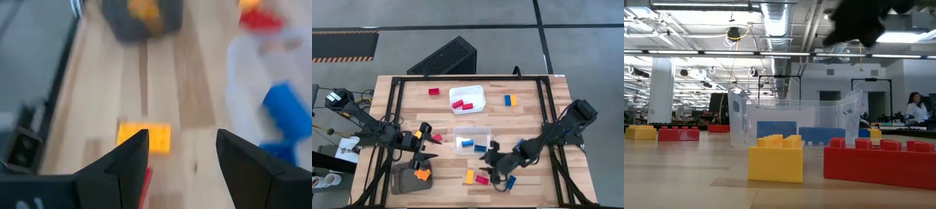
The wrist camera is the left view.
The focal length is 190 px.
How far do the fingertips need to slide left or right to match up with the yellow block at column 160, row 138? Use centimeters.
1.6 cm left
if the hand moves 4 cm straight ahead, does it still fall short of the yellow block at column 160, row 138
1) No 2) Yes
2) Yes
